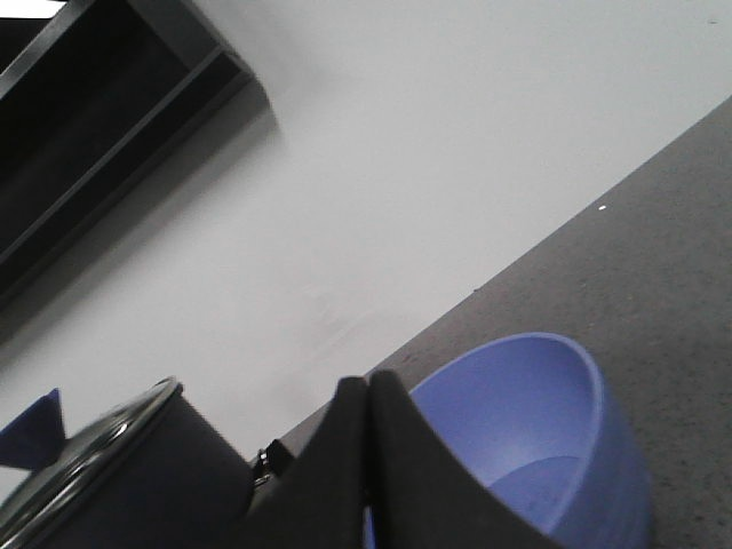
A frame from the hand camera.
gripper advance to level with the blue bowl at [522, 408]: 14 cm
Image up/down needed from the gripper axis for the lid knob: down
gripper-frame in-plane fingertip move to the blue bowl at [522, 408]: 8 cm right, 10 cm down
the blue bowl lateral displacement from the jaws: 8 cm right
